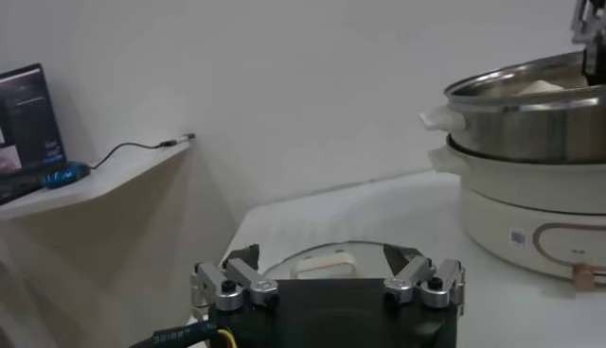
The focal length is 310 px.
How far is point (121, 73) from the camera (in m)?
0.713
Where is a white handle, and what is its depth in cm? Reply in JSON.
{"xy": [445, 120], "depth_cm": 38.8}
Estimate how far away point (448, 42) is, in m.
0.660
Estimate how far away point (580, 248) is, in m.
0.317
